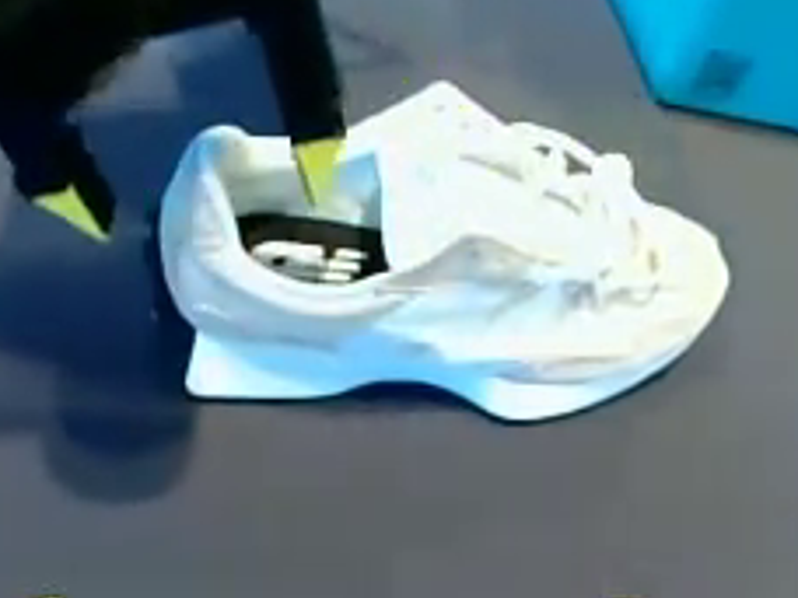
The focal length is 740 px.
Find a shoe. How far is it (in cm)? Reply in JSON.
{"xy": [481, 257], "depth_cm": 27.1}
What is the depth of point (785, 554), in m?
0.333
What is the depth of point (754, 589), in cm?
32.3
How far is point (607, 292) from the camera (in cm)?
31.4
